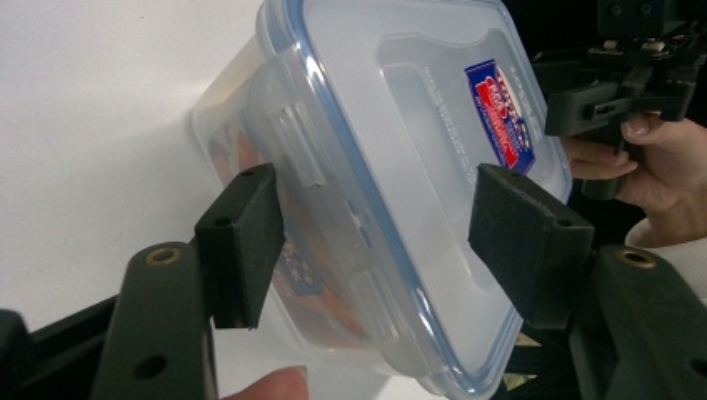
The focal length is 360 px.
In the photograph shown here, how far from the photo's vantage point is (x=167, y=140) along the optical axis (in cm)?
12.1

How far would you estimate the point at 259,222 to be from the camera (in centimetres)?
7.8

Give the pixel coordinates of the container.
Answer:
[401,125]

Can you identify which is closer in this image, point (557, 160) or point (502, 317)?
point (502, 317)

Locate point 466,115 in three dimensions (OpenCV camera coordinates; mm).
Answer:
(36, -26, 114)

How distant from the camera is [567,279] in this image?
6.7 cm

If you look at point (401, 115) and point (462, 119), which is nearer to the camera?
point (401, 115)

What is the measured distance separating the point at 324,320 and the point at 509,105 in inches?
4.67

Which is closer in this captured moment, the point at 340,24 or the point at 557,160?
the point at 340,24

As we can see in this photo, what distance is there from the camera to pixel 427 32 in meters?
0.112

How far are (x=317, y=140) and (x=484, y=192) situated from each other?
44 millimetres

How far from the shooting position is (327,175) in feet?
0.250

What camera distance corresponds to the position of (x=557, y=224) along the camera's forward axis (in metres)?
0.067

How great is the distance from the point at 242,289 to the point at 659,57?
27.9cm

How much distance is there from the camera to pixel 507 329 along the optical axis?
0.328ft

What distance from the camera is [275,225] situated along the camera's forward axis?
0.088 metres

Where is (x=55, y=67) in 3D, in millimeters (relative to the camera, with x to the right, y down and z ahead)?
(-85, -38, 103)

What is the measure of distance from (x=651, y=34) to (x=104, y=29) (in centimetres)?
29.8
